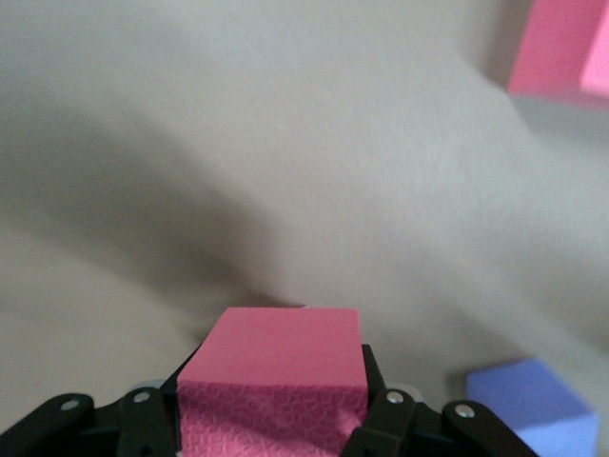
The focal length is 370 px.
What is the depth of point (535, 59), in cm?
20.6
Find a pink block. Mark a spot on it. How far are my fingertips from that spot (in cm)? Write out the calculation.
Where the fingertips would meet: pixel (284, 372), depth ≈ 16.4 cm
Pink block: pixel (273, 385), depth ≈ 11.2 cm
Forward = object depth − fingertip depth = 11.2 − 16.4 = -5.2 cm
Right of the fingertips ≈ 0.0 cm
Down from the fingertips ≈ -1.6 cm
Total distance = √(forward² + right² + down²) = √((-5.2)² + 0.0² + (-1.6)²) = 5.4 cm
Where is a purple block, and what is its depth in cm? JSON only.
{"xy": [523, 392], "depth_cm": 26.7}
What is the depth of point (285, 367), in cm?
12.1
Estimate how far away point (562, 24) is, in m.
0.188
